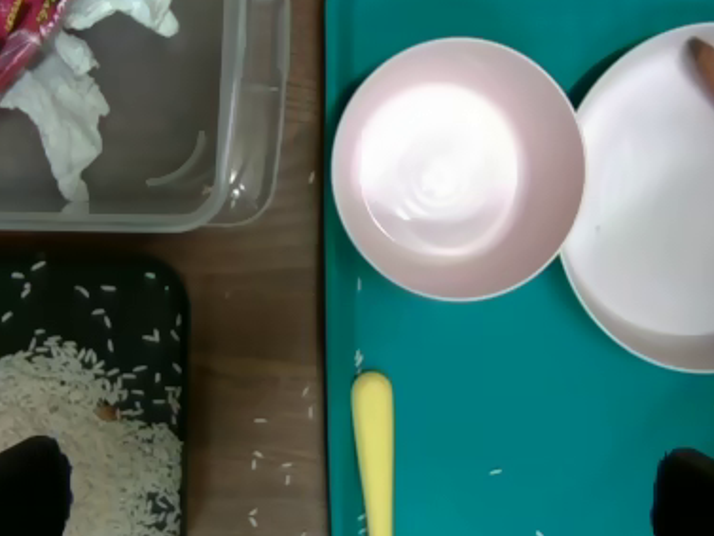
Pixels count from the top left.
How far away from the viewer does the surface at column 398, row 372 sit? Reply in plain English. -> The depth is 33.2 cm.
please estimate depth for the surface at column 658, row 194
Reply in plain English. -> The surface at column 658, row 194 sits about 33.7 cm away.
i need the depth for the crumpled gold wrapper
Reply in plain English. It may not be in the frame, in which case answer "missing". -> missing
Is the red wrapper farther from the camera than the surface at column 169, row 177? It may not be in the frame, in which case answer "missing". -> no
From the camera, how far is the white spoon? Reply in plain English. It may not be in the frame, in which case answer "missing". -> missing
Camera distance of the black tray? Reply in plain English. It may not be in the frame, in which case answer "missing". -> I'd estimate 31.4 cm.
Give a pixel on the yellow spoon, and its distance along the optical axis in centimetres. It may not be in the frame, in which case answer "missing". -> column 374, row 478, 32.7 cm
